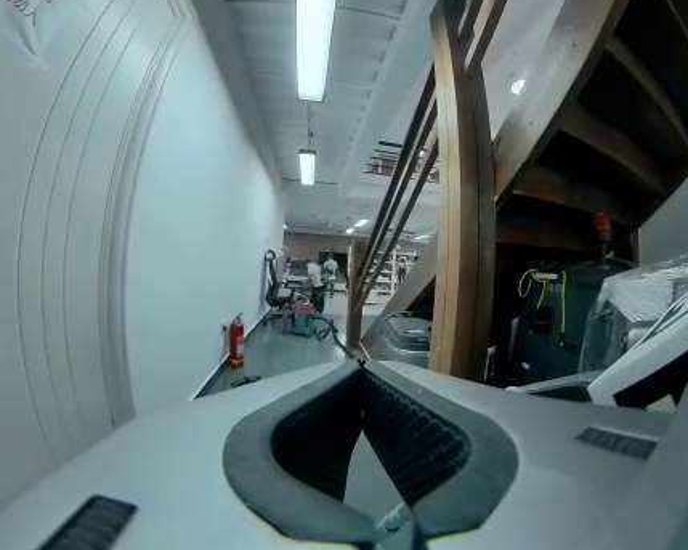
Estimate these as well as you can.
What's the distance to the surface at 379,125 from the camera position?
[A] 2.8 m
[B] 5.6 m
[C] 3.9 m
A

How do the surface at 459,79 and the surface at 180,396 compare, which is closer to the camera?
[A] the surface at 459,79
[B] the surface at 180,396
A

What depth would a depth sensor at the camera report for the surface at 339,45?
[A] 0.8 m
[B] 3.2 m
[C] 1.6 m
C

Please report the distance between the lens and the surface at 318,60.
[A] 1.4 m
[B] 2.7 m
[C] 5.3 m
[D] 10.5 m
A

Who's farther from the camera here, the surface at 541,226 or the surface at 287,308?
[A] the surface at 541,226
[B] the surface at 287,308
B

